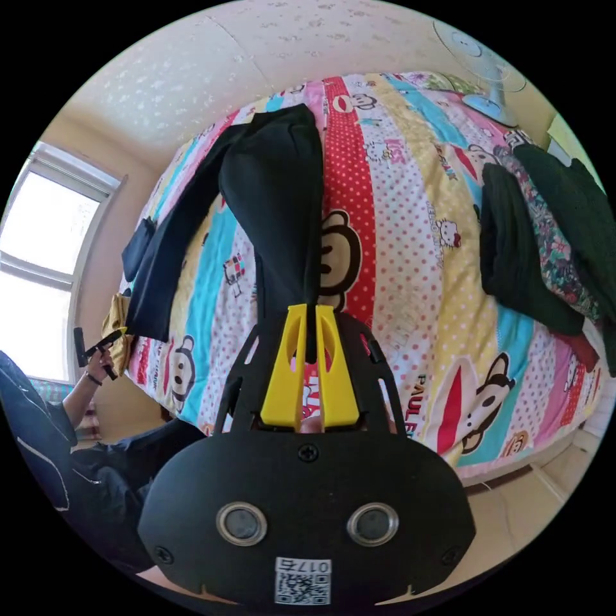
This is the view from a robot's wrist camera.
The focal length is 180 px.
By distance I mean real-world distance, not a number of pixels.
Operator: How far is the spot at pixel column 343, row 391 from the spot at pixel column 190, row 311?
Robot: 16.0 in
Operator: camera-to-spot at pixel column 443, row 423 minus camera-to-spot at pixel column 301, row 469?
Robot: 4.8 in
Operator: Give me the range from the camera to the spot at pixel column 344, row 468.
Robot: 1.5 in
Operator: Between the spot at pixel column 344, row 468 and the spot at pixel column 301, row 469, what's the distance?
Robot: 0.5 in
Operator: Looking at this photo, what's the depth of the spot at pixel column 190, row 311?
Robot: 14.1 in
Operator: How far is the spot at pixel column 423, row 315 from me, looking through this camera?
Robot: 8.1 in
